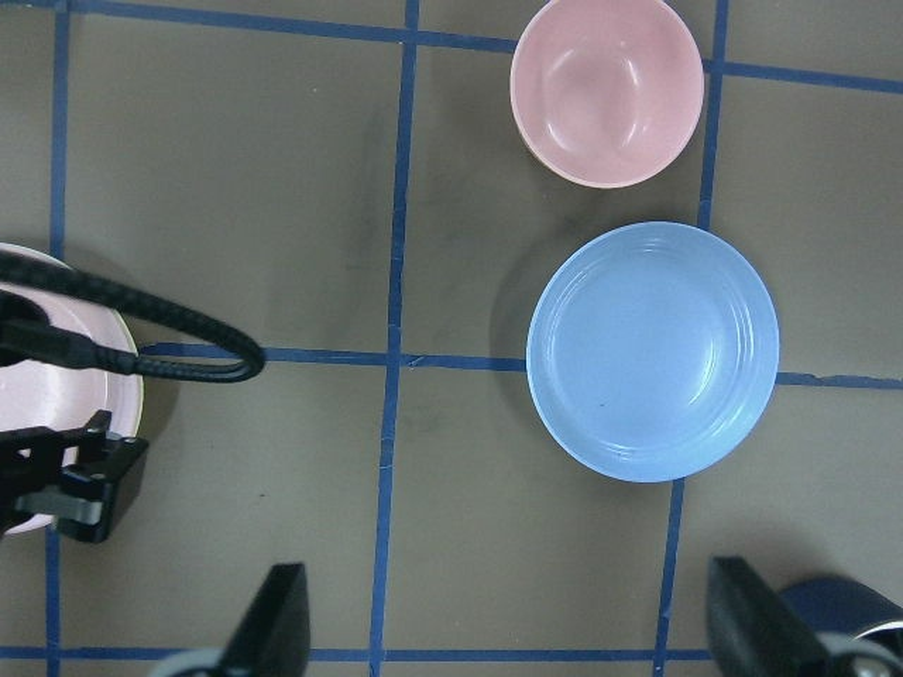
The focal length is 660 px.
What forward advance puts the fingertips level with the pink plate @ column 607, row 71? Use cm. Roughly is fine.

36 centimeters

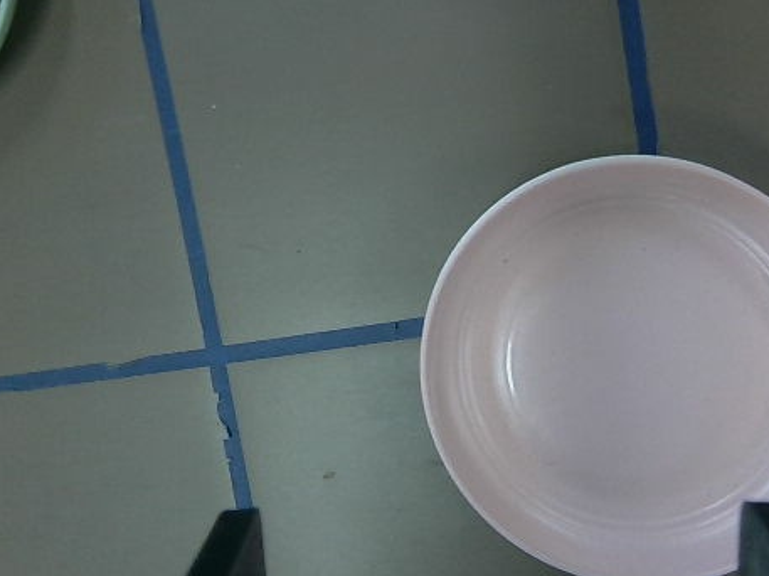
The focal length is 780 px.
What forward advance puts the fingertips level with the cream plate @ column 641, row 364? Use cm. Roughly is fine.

23 centimeters

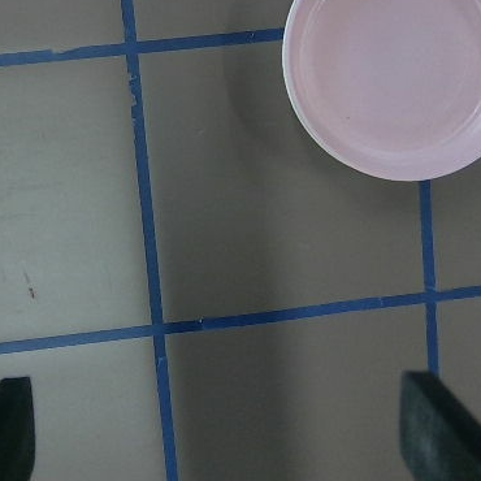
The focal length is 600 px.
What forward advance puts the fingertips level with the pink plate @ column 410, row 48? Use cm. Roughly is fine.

36 centimeters

